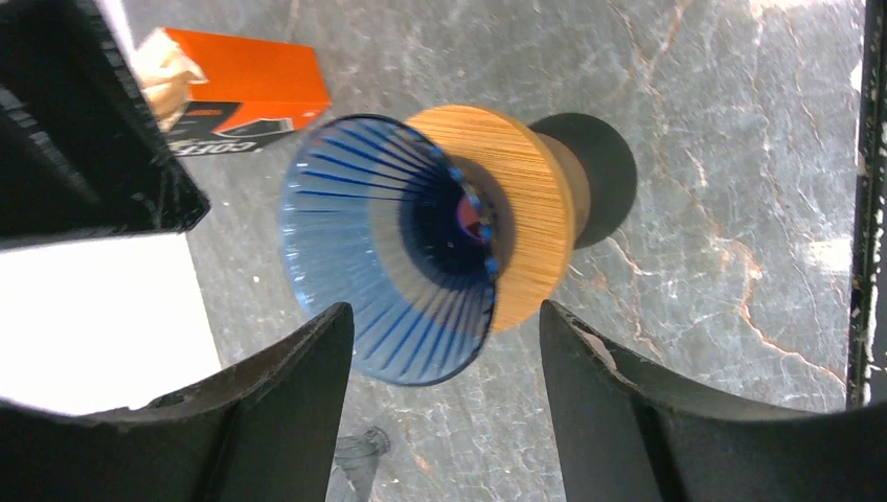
The fingertips would draw level with the filter at [389, 220] after a forward move of 2.3 inches.
In the photo, the orange box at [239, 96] is found to the left of the gripper.
Seen from the wrist camera, the filter at [389, 220] is offset from the fingertips by 1.0 inches left.
